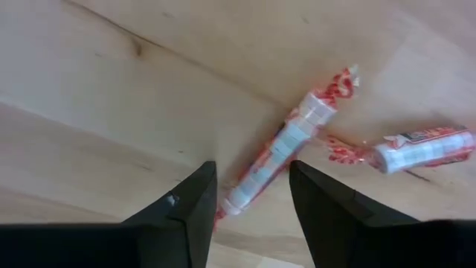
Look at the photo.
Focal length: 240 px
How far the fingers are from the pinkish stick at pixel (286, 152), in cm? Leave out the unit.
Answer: 2.0
